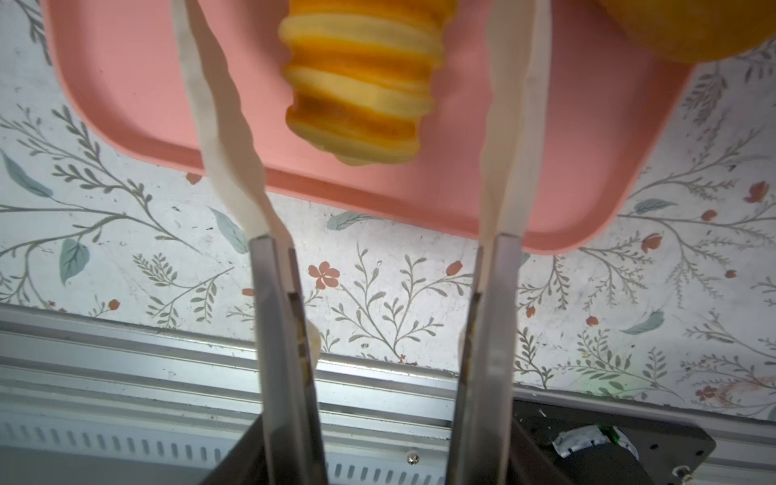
Operator: Lateral shift needed to align the end effector with the ridged loaf near (x=357, y=96) in centimeters?
Robot: My estimate is 0.8 cm to the left.
Operator: If the gripper moves 2.5 cm in the direction it points, is it still short of the ridged loaf near (x=357, y=96), or not? Yes or no?
Robot: Yes.
Operator: To aim at the pink tray near (x=125, y=105), where should the TCP go, across and up or down in centimeters?
Robot: Shift 12.2 cm to the left and 8.2 cm up.
Operator: Advance the TCP 4 cm along its approach direction: would it remain short of the pink tray near (x=125, y=105)? Yes or no?
Robot: Yes.
Operator: Check the wrist cam and decide if the hand goes up or down to aim at the ridged loaf near (x=357, y=96).
Robot: Shift up, then it points at the ridged loaf near (x=357, y=96).
